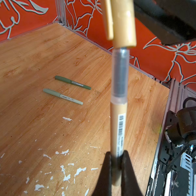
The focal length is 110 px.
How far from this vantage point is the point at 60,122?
1.185ft

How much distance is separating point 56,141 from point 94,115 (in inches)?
5.04

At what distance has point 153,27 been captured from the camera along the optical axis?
75mm

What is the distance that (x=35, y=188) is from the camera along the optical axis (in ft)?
0.918

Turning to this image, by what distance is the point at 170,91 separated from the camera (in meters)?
0.492

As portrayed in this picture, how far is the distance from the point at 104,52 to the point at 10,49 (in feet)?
1.288

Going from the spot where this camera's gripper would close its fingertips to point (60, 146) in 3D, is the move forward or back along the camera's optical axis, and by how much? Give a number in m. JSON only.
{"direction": "forward", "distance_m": 0.233}

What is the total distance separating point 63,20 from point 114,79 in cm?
80.4

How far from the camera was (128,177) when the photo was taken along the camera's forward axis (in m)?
0.065

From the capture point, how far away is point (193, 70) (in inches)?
18.08

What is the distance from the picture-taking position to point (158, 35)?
0.083 m

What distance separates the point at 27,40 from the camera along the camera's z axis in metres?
0.538

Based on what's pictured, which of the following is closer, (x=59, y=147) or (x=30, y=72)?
(x=59, y=147)

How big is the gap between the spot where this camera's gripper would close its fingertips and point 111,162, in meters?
0.011

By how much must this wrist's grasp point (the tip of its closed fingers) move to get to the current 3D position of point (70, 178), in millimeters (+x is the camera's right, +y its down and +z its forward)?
(-79, 137, 197)

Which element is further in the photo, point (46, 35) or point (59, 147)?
point (46, 35)

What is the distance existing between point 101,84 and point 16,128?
29.6 cm

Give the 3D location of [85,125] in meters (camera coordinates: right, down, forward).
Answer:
(-0.035, 0.080, 0.364)

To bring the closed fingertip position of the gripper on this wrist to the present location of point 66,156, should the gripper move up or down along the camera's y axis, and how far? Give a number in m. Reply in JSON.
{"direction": "down", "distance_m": 0.097}

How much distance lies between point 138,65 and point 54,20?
1.822 feet

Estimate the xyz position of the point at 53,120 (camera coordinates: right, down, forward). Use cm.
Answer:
(-13.1, 6.4, 36.3)

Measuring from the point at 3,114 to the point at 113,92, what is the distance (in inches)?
15.87

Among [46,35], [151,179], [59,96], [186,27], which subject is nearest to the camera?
[186,27]

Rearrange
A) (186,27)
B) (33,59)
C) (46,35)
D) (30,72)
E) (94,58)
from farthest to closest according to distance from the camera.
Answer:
(46,35), (94,58), (33,59), (30,72), (186,27)

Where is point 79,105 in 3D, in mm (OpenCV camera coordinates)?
(-58, 24, 398)

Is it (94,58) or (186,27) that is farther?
(94,58)

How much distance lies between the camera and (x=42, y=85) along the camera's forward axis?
42.6cm
